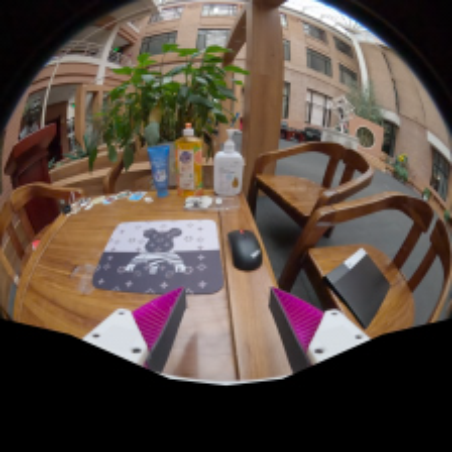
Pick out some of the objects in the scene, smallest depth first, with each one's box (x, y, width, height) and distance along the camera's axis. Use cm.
- black computer mouse: [228, 230, 34, 40]; 30.6 cm
- bear print mouse pad: [93, 220, 131, 75]; 32.1 cm
- black laptop: [325, 248, 64, 81]; 43.6 cm
- yellow soap bottle: [176, 123, 28, 75]; 44.1 cm
- blue tube: [147, 145, 23, 53]; 46.0 cm
- white pump bottle: [214, 129, 30, 67]; 48.3 cm
- wooden chair: [248, 141, 125, 85]; 94.1 cm
- white sculpture: [331, 95, 24, 38]; 377.0 cm

